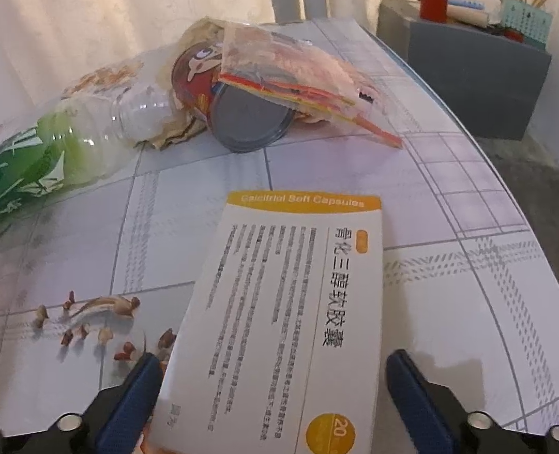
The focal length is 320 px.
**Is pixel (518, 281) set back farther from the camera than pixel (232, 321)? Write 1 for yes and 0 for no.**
1

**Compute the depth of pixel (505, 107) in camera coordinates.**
33.2 in

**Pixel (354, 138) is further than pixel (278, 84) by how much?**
2.2 in

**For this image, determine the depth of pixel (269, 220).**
5.6 in

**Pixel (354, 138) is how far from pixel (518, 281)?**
5.8 in

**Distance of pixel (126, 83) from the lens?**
14.3 in

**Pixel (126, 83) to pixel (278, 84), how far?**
11.9 in

